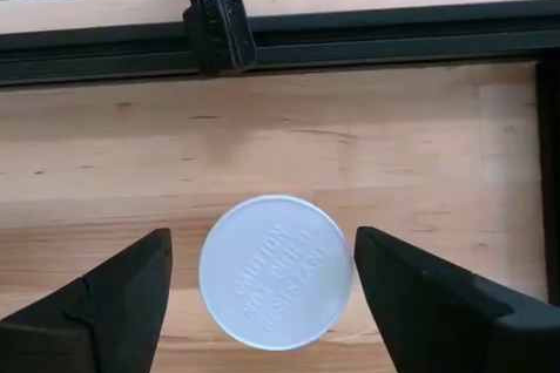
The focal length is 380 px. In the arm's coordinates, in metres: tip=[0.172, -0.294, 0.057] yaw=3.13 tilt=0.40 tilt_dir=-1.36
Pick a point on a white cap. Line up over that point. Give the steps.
White cap: pixel (276, 265)
Where the gripper would land: (269, 241)
Gap right in the image ≈ 0.002 m
Gap up in the image ≈ -0.007 m
Image right, in the arm's axes = (cos(yaw), sin(yaw)) = (cos(3.13), sin(3.13)) = (-1.000, 0.012)
Image up, in the arm's axes = (-sin(yaw), cos(yaw)) = (-0.012, -1.000)
Move = gap right × image right + gap up × image up = 0.002 × (-1.000, 0.012) + (-0.007) × (-0.012, -1.000) = (-0.002, 0.007) m
Goal = tip + move = (0.172, -0.294) + (-0.002, 0.007) = (0.170, -0.287) m
Distance to move = √((-0.002)² + 0.007²) = 0.007 m
Lined up before the move (within 0.02 m)? 0.007 < 0.02, so yes
